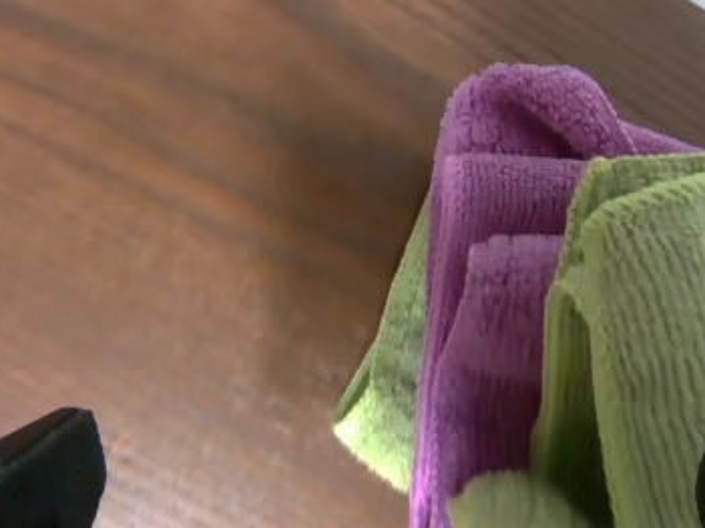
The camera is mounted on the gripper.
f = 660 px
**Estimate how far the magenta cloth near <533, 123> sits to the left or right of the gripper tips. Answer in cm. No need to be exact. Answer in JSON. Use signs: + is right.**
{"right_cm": 4}

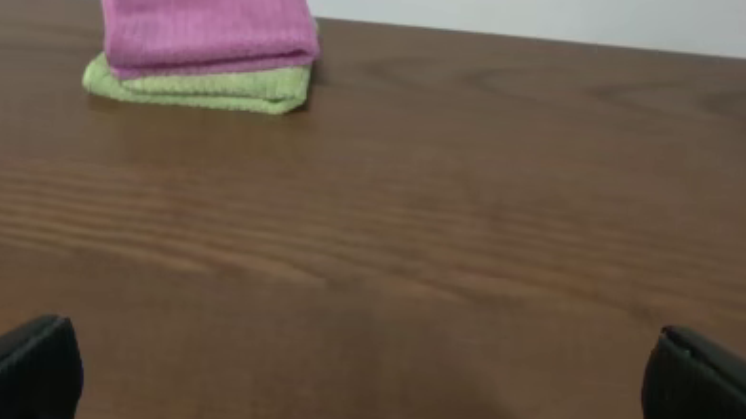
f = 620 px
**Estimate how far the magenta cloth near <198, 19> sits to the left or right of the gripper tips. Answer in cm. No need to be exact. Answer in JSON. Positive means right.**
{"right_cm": -12}

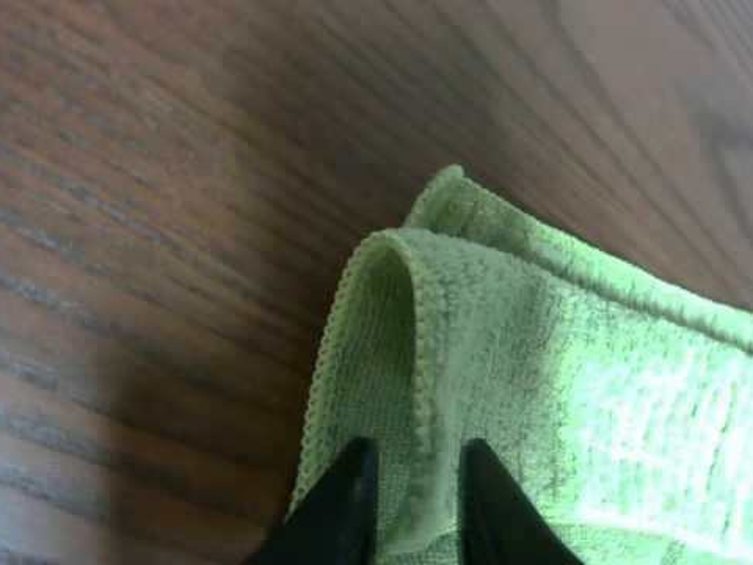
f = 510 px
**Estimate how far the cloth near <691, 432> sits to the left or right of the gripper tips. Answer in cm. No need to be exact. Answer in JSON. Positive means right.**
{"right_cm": 10}

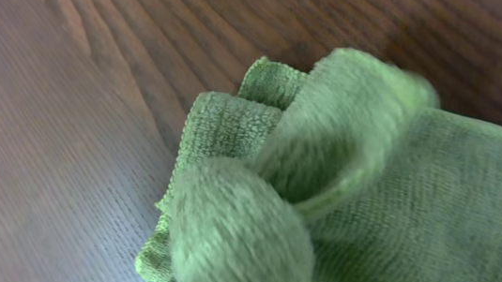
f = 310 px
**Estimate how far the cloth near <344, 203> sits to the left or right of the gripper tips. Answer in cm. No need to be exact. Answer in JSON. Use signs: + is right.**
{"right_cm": 4}

